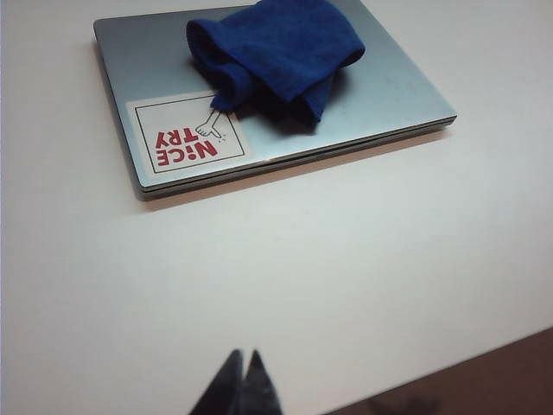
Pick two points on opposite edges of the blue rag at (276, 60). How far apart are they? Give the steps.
True size ~ 15.8 cm
Edge pixels: (197, 60), (356, 60)
Size in pixels = 356 - 197 = 159 px
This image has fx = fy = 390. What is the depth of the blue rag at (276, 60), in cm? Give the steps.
Distance = focal length * true size / size in pixels = 390 * 15.8 / 159 = 38.8 cm
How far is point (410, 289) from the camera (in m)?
0.31
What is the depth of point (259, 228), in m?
0.32
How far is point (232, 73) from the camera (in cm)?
34.1
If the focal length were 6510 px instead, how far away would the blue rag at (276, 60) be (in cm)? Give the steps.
Distance = focal length * true size / size in pixels = 6510 * 15.8 / 159 = 646.9 cm
